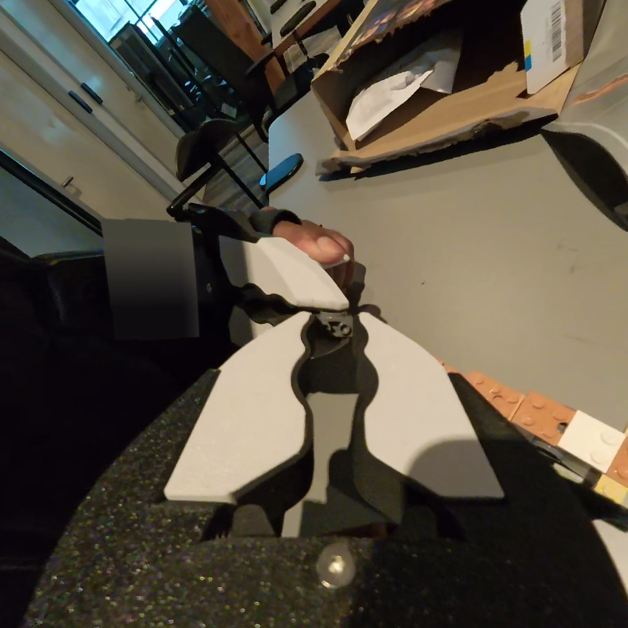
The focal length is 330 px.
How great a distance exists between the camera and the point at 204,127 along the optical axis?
0.486 meters

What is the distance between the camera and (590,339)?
0.505 feet

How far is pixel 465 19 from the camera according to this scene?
385mm

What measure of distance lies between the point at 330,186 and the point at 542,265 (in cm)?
27.6

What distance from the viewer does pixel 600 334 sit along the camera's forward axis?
153 millimetres

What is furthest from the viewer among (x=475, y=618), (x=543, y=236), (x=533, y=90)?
(x=533, y=90)

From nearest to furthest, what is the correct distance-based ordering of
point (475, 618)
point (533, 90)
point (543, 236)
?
1. point (475, 618)
2. point (543, 236)
3. point (533, 90)

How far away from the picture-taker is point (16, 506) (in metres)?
0.169

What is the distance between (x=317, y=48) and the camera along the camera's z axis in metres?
4.104

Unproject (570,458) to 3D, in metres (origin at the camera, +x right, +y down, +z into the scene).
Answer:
(0.098, 0.055, 0.114)

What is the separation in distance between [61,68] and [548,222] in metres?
3.557

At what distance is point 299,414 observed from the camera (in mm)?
79

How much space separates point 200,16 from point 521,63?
7.777 ft

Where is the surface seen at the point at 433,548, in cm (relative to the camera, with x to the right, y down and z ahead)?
(1.9, 3.7, 4.8)

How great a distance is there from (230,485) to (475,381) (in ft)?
0.406

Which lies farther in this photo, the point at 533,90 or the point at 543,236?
the point at 533,90

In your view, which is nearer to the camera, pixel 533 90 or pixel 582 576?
pixel 582 576

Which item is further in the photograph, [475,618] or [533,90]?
[533,90]

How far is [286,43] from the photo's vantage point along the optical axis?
152.3 centimetres

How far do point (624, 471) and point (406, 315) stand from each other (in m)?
0.146

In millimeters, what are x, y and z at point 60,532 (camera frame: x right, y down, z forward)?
(-134, 119, 176)

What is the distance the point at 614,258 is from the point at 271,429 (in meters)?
0.205

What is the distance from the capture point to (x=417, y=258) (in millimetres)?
256
